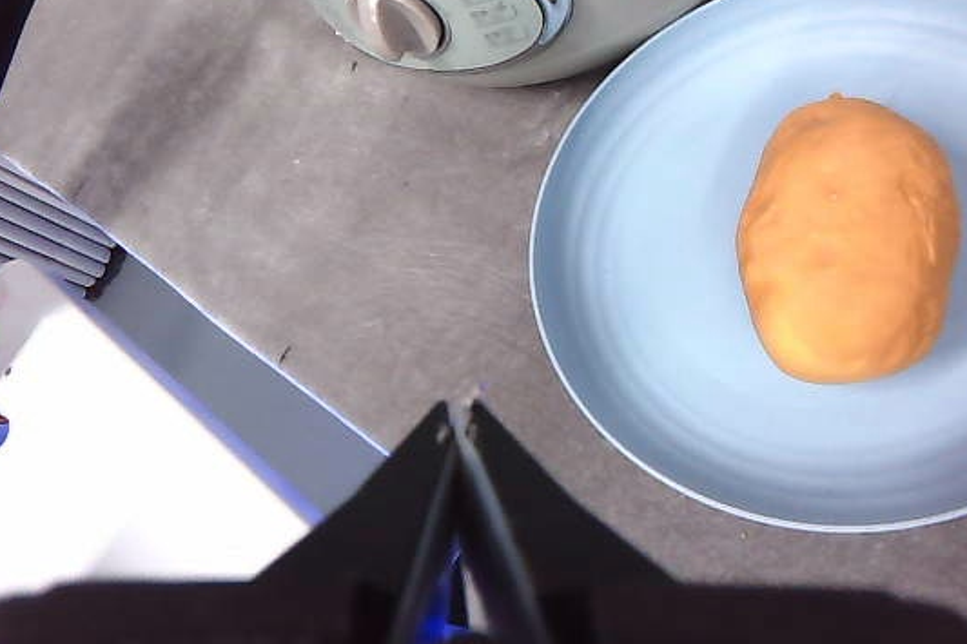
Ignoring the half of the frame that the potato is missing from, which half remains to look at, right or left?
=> right
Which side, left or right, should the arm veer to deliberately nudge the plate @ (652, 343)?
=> right
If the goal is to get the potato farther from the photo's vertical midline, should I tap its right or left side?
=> left
